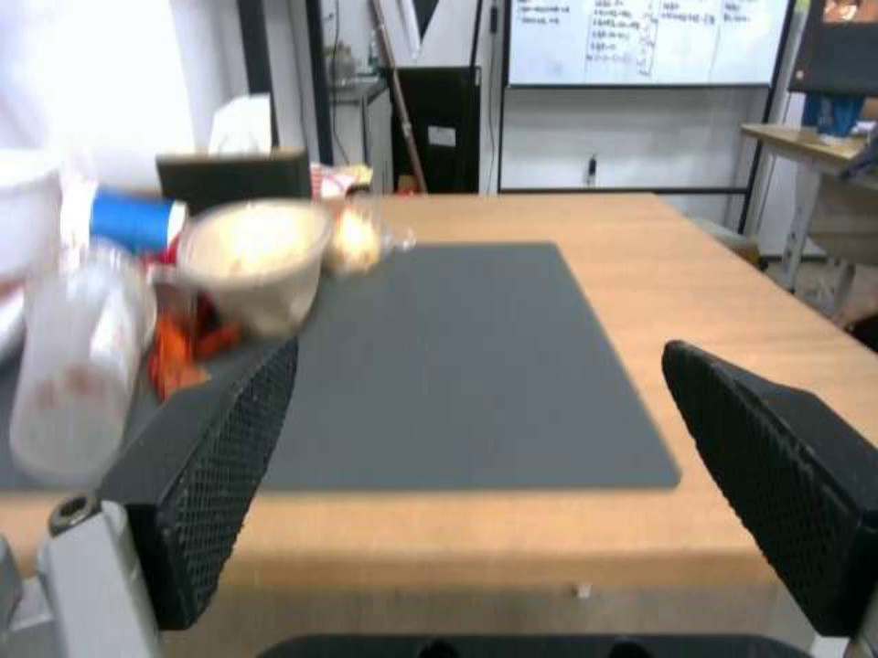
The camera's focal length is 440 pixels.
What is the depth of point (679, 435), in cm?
30.2
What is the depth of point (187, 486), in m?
0.066
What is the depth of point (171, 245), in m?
0.514
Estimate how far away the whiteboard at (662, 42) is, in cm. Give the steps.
Physical size ≈ 151.5 cm
Edges: (508, 42), (779, 42)
Size in pixels = 779 − 508 = 271 px
Distance = focal length × physical size / size in pixels = 440 × 151.5 / 271 = 246.0 cm
